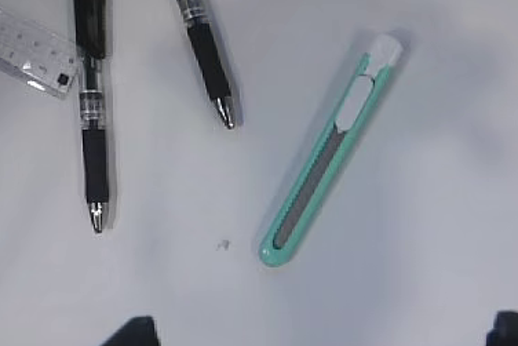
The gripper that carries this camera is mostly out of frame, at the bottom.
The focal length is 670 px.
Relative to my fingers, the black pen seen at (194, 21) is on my left.
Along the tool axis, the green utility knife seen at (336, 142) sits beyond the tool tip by 21.2 centimeters.
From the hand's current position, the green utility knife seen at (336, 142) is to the right.
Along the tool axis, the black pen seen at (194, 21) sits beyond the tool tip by 24.7 centimeters.
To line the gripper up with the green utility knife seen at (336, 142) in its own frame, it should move 1.3 centimeters right and 4.2 centimeters down.
